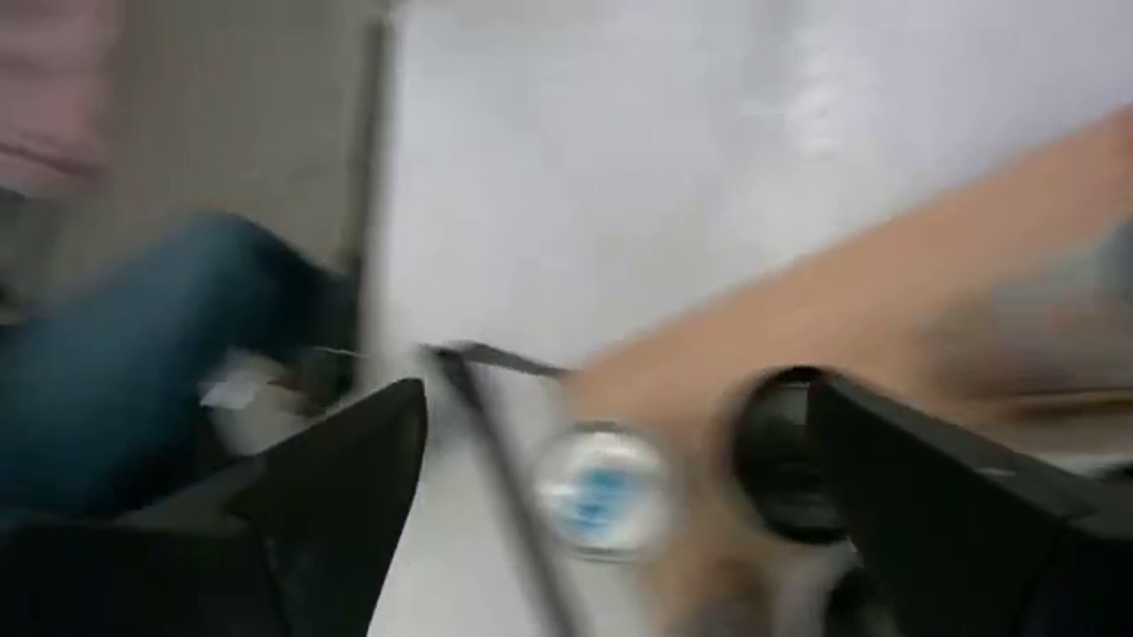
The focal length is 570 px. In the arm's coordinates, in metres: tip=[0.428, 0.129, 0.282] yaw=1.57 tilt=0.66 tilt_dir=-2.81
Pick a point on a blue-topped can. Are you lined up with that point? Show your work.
Blue-topped can: at (602, 487)
Spot straight below the gripper: (681, 451)
Error right in the image ≈ -0.023 m
Error up in the image ≈ -0.016 m
Image right, in the arm's axes = (cos(yaw), sin(yaw)) = (cos(1.57), sin(1.57)) = (0.001, 1.000)
Image up, in the arm's axes = (-sin(yaw), cos(yaw)) = (-1.000, 0.001)
Move = error right · image right + error up · image up = -0.023 · (0.001, 1.000) + (-0.016) · (-1.000, 0.001) = (0.016, -0.023) m
Target = tip + move = (0.428, 0.129) + (0.016, -0.023) = (0.444, 0.106) m
Distance to move = √(0.016² + (-0.023)²) = 0.028 m
Lined up (within 0.02 m)? 0.028 ≥ 0.02, so no
